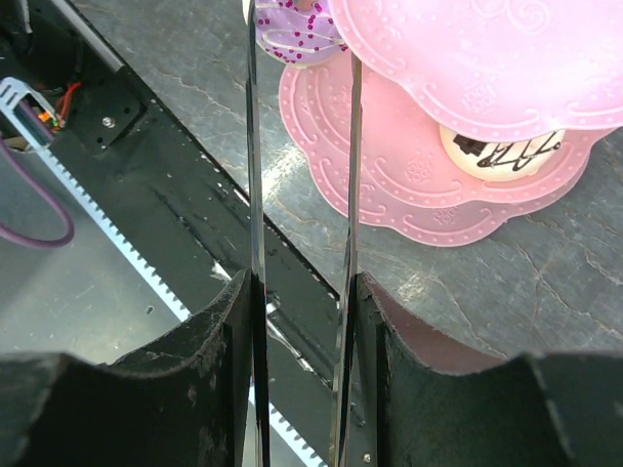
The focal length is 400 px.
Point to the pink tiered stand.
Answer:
[384, 193]

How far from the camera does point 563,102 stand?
14.0 centimetres

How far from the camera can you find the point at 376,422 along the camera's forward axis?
9.4 centimetres

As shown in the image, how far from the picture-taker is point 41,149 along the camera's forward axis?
40.9 cm

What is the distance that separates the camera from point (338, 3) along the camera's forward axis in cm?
14.5

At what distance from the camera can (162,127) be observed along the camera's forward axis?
38.7 cm

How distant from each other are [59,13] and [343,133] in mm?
313

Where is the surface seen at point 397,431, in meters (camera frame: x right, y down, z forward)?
(0.016, 0.036, 0.073)

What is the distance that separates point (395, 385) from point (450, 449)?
0.062 ft

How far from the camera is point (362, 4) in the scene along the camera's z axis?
0.147 meters

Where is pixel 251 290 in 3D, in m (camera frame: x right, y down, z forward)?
(-0.019, 0.018, 0.128)

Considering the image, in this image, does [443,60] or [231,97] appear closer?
[443,60]

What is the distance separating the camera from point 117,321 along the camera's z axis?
39.7 cm

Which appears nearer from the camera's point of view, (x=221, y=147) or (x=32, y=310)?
(x=221, y=147)

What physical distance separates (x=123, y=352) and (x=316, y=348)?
0.637ft

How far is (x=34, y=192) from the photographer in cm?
41.1

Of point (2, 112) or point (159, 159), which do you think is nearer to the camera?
point (159, 159)

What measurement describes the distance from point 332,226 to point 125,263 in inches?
8.19
